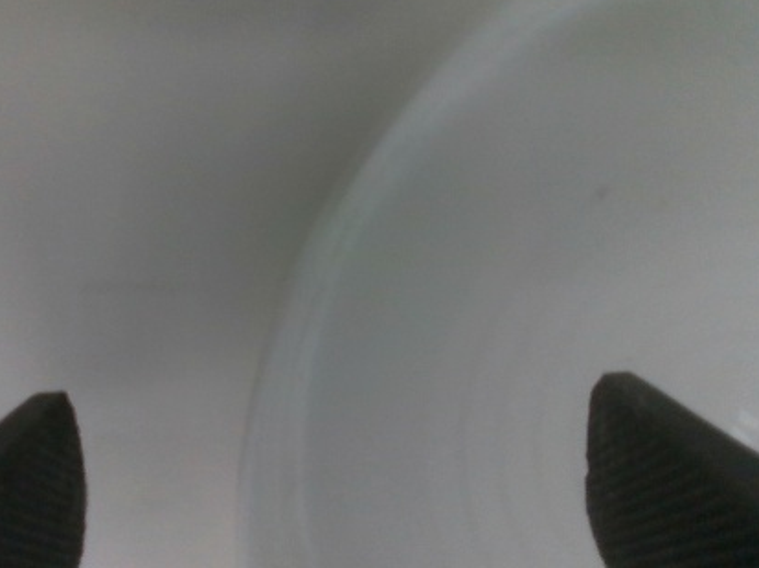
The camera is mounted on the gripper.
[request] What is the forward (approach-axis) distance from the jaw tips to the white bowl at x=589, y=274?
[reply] Still 1.5in.
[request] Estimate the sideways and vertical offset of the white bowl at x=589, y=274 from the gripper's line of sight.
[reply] 1.8in right and 0.5in up in the end effector's frame.
